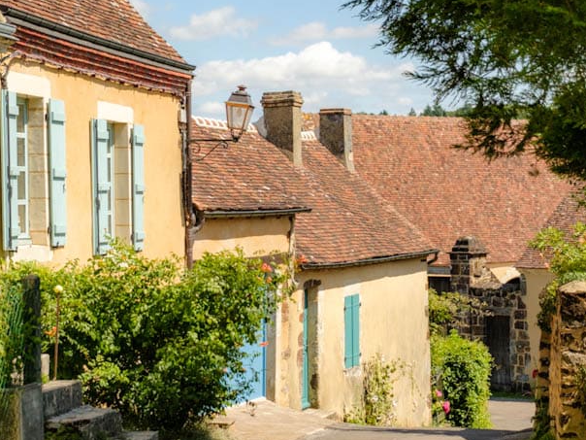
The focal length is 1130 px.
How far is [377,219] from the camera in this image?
2569 centimetres

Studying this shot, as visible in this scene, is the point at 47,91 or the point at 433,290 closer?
the point at 47,91

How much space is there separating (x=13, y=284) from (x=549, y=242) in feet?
37.7

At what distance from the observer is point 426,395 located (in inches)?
1023

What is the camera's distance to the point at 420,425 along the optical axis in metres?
25.2

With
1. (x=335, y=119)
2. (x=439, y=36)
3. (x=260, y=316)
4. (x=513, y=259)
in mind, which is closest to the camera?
(x=439, y=36)

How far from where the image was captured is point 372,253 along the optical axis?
2291 centimetres

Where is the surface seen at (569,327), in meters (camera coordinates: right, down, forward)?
(2.87, 1.11, 11.71)

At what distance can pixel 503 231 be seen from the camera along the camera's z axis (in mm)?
35726

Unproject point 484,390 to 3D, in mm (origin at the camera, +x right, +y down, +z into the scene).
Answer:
(4487, 3998, 26446)

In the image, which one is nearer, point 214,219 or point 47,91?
point 47,91

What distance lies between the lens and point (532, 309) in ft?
105

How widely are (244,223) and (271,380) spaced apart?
2896 mm

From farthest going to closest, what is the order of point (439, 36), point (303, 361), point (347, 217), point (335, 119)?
1. point (335, 119)
2. point (347, 217)
3. point (303, 361)
4. point (439, 36)

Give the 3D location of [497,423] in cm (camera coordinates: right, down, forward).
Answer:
(477, 476, 2636)

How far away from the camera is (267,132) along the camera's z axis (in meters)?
24.2

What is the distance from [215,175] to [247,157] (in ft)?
7.78

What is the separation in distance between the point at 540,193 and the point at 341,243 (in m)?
16.3

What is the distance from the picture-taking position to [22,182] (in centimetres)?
1238

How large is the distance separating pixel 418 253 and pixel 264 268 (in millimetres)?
13648

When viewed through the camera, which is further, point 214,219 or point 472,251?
point 472,251

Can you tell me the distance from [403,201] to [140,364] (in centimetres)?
2538

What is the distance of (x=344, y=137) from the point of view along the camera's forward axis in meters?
29.0
